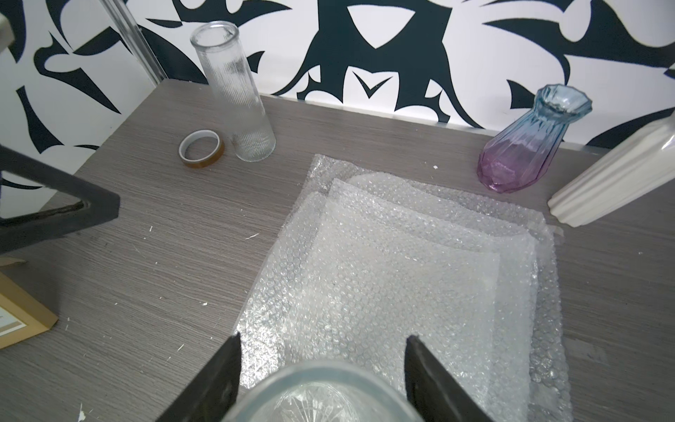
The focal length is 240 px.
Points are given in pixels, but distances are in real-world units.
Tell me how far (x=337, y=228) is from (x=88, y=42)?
0.663m

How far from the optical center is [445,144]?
46.9 centimetres

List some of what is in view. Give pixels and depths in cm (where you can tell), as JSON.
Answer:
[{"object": "tape roll", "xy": [201, 149], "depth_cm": 50.2}, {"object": "ribbed clear glass cylinder", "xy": [233, 91]}, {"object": "vase", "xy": [321, 395]}, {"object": "bubble wrap", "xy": [402, 263], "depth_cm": 35.3}]

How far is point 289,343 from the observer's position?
31.8 centimetres

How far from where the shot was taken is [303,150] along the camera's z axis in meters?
0.490

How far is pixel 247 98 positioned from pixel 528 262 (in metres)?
0.477

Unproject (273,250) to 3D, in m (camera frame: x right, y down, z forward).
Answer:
(-0.086, 0.057, 0.386)

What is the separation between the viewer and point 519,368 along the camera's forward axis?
11.13 inches

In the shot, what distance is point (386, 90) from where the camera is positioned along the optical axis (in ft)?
1.707

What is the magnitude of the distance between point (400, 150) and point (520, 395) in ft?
1.239

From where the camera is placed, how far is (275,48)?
1.712ft

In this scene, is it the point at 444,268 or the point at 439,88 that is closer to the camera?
the point at 444,268

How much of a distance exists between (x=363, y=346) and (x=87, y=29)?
0.796 m

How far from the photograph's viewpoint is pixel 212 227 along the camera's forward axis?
417 millimetres

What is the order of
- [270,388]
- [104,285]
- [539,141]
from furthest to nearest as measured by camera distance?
[104,285] → [539,141] → [270,388]

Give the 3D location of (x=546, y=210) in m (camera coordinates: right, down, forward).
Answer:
(0.361, -0.003, 0.384)

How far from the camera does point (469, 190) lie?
1.360ft

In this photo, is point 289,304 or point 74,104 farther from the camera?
point 74,104
